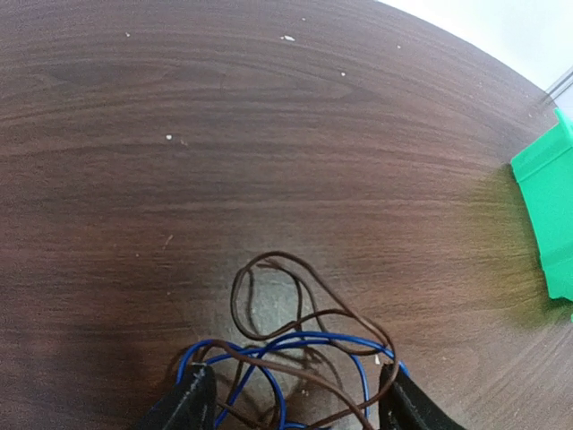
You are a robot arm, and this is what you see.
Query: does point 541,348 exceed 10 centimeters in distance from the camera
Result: Yes.
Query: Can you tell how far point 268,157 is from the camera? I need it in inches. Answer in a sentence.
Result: Point 268,157 lies at roughly 6.2 inches from the camera.
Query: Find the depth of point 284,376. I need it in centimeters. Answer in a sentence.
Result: From the lens, point 284,376 is about 11.6 centimeters away.
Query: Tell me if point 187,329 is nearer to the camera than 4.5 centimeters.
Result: No.
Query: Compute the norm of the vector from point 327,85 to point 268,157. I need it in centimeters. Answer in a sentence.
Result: As the crow flies, point 327,85 to point 268,157 is 8.6 centimeters.
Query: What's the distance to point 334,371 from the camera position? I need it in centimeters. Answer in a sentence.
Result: From the viewpoint of this photo, point 334,371 is 12.2 centimeters away.
